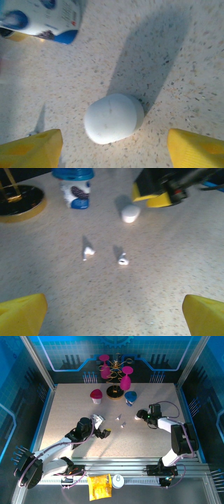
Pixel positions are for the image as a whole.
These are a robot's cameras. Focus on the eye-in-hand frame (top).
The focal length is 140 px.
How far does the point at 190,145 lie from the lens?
0.221 feet

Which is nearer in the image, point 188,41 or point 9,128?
point 188,41

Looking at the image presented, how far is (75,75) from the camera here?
18.6 centimetres

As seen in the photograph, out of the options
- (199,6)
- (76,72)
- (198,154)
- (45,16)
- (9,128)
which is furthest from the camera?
(9,128)

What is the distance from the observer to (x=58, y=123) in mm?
197

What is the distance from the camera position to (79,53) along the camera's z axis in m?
0.185

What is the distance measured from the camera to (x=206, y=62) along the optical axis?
0.107 meters

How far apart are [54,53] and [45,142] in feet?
0.566

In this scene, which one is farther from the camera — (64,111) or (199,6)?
(64,111)

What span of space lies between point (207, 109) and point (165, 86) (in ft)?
0.119

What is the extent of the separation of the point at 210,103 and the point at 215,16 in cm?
6.8

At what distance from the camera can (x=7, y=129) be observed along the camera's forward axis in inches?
11.21

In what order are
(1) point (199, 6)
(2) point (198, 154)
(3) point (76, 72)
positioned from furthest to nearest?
1. (3) point (76, 72)
2. (1) point (199, 6)
3. (2) point (198, 154)

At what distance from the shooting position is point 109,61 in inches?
6.21

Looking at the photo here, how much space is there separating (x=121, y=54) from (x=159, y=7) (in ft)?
0.189

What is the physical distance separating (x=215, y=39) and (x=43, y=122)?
239 millimetres

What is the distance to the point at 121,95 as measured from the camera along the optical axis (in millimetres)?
122

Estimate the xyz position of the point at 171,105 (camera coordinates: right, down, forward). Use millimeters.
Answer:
(51, 17, 118)

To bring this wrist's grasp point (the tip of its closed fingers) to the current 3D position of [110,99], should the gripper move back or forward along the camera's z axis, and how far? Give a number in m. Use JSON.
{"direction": "forward", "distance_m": 0.031}

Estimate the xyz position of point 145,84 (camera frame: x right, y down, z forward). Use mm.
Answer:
(32, -1, 133)

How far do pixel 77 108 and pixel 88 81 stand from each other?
3.9 cm

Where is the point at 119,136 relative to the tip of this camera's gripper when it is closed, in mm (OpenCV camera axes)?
(5, 8, 23)

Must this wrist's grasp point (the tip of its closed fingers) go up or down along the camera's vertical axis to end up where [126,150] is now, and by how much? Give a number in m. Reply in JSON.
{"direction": "down", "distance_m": 0.031}

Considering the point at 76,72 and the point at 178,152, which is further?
the point at 76,72

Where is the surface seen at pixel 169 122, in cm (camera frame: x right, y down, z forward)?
(4.9, 3.2, 11.8)

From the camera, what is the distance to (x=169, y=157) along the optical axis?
116 mm

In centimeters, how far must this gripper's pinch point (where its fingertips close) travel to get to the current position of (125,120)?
2.4
